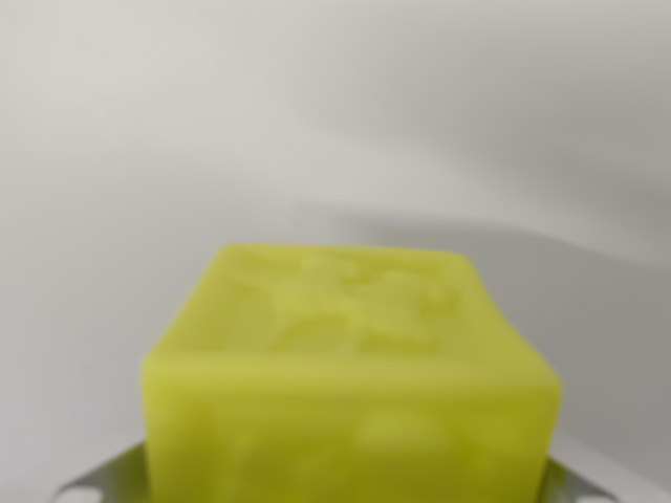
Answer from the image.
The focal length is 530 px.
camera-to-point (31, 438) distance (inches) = 7.2
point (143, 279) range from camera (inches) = 6.6
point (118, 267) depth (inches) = 6.5
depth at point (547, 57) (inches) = 5.8
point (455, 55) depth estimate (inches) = 5.8
